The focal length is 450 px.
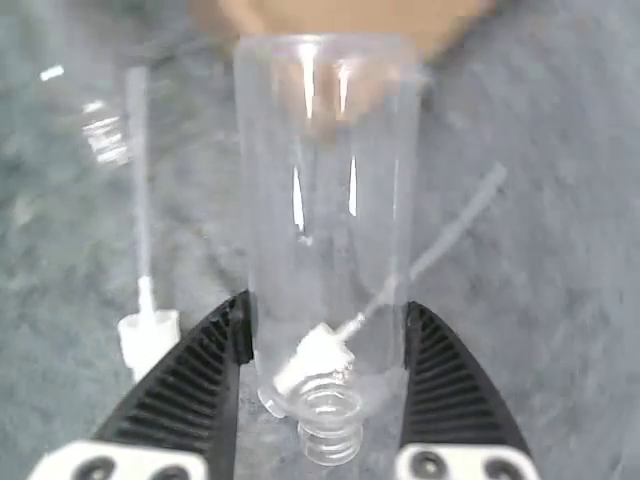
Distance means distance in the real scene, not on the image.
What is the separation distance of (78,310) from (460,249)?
0.18 meters

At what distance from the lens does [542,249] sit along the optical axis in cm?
23.3

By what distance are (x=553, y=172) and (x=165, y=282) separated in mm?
201

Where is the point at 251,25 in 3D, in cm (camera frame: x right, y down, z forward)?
(-3.7, -10.1, 21.3)

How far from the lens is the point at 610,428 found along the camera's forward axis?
239 mm

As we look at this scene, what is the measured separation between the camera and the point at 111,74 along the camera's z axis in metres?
0.20

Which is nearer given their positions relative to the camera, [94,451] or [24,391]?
[94,451]

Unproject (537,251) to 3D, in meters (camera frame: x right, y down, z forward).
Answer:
(0.107, 0.005, 0.233)

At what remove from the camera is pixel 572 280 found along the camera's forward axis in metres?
0.23

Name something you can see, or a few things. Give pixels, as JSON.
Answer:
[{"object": "uncapped bottle", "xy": [325, 150]}]

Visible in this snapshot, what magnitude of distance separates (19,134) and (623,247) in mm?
299

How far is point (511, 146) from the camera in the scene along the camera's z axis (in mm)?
232

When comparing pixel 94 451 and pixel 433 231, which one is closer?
pixel 94 451

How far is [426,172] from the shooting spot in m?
0.23

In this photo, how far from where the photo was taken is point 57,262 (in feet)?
0.66

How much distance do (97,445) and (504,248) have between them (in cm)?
20.2

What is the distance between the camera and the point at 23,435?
0.652 feet
